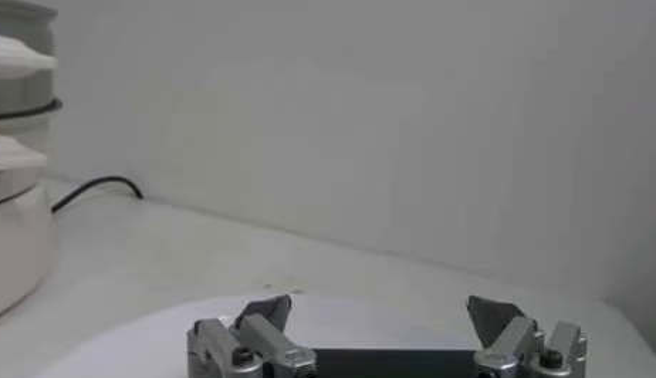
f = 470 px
(1) What distance is point (x=63, y=94) from the camera at?
Solution: About 66.3 cm from the camera.
(2) I'm checking: point (x=564, y=193) further than 39 cm from the camera? (Y/N)
Solution: Y.
(3) Please report the distance between the lens and point (x=548, y=220).
Solution: Its depth is about 52.2 cm.
(4) Say how far point (x=460, y=172) is from point (x=155, y=265).
Solution: 34.6 cm
(5) Need depth of point (x=638, y=334) from the camera.
Solution: About 45.1 cm from the camera.
(6) For this image, determine the depth of point (x=155, y=265).
Solution: That's 47.0 cm.
(7) I want to know how far point (x=460, y=172) is from the camera.
Solution: 53.7 cm, roughly.
(8) What is the direct line distance between point (x=633, y=341) and point (x=564, y=193)?
Solution: Close to 16.7 cm.
